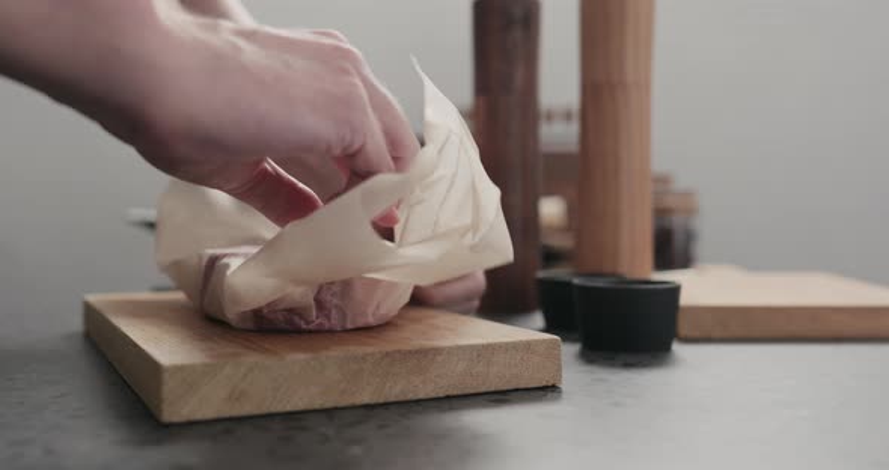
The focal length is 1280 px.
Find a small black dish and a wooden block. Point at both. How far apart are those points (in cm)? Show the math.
Small black dish: pixel (627, 314), depth ≈ 84.7 cm
Wooden block: pixel (306, 360), depth ≈ 68.5 cm
Offset across the image ≈ 19.6 cm
Depth offset = 84.7 − 68.5 = 16.2 cm
Total distance = √(offset across the image² + depth offset²) = √(19.6² + 16.2²) = 25.4 cm
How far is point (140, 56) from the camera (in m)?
0.634
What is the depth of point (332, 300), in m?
0.787
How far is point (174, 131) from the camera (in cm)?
64.8
